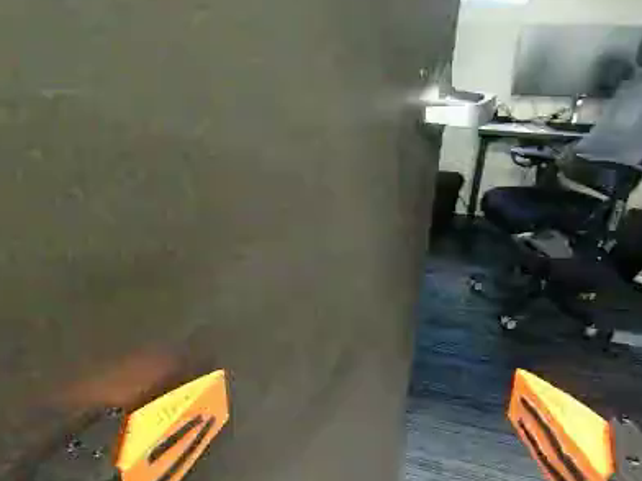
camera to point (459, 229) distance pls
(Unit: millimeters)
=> 2893 mm, roughly.
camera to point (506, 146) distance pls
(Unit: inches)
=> Looks like 106.4 in.
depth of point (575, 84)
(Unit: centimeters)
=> Maybe 238.2 cm.
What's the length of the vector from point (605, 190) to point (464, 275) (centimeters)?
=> 83.7 cm
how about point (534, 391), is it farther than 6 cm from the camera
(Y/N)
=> Y
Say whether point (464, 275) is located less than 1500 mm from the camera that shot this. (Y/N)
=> N
